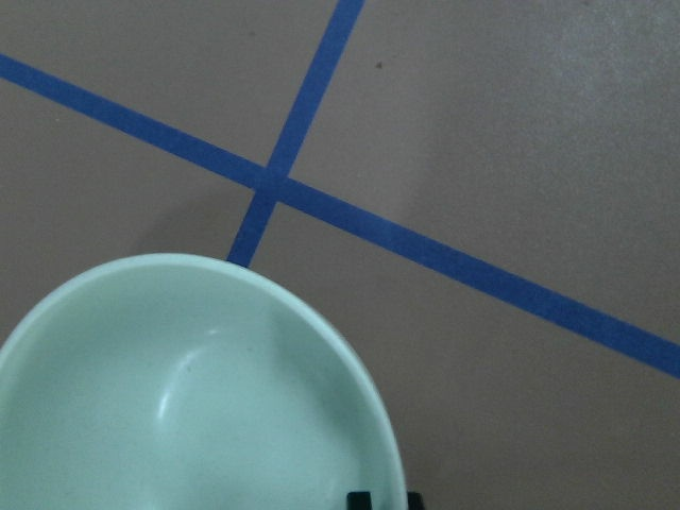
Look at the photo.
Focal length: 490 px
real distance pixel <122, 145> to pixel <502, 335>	171 mm
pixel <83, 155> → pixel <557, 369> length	208 mm
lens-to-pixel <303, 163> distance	191 mm
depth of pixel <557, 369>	169 mm
